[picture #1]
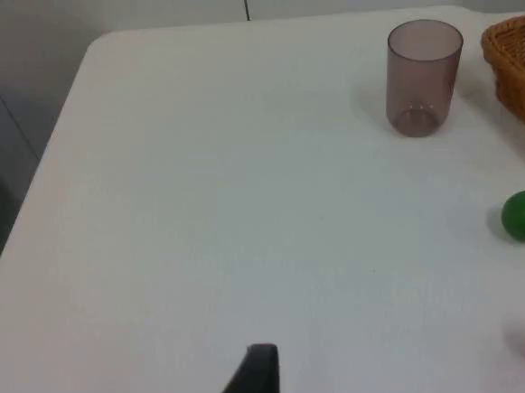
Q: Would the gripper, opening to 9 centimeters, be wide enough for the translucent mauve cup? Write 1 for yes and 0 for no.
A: 1
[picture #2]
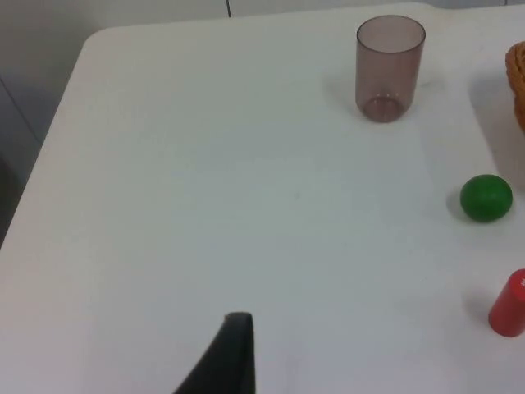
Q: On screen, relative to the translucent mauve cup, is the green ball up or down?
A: Down
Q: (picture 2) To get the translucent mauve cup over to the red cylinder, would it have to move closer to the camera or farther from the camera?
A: Closer
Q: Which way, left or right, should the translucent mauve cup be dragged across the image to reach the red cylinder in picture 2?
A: Right
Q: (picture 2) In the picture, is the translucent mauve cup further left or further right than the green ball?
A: Left
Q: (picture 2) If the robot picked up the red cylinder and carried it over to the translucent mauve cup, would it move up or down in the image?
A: Up
